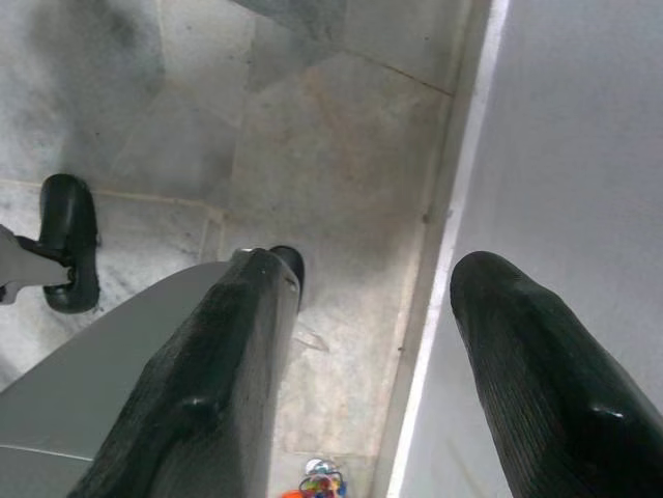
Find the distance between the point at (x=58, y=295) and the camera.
around 58.2 cm
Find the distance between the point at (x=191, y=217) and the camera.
around 61.0 cm
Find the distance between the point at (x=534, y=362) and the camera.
around 6.4 cm
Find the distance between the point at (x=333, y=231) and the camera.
around 61.7 cm
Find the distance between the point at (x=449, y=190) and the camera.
around 54.2 cm
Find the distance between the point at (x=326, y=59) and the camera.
around 58.9 cm
